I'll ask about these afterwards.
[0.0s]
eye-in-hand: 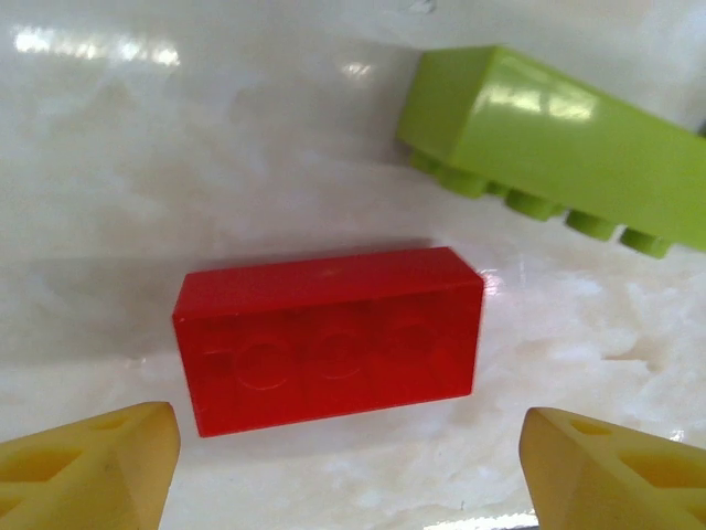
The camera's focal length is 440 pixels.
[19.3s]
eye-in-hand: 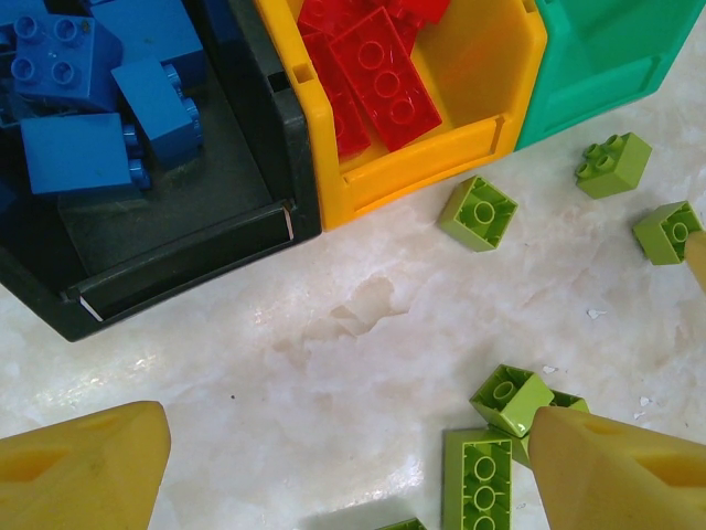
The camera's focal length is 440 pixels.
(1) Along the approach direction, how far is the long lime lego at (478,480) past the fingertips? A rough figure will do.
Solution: 0.10 m
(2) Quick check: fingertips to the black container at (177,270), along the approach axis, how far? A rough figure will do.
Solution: 0.10 m
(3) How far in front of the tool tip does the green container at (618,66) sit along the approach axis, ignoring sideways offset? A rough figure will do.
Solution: 0.21 m
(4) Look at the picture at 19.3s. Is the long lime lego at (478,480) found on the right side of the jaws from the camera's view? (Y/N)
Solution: Y
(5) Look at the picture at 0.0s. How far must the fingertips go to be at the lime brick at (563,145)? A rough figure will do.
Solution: 0.07 m
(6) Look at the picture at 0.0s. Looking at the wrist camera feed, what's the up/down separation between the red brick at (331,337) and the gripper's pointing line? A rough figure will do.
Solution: Up 0.02 m
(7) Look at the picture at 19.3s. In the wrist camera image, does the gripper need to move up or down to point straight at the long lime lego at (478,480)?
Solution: Down
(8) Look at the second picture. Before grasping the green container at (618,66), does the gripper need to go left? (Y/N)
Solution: N
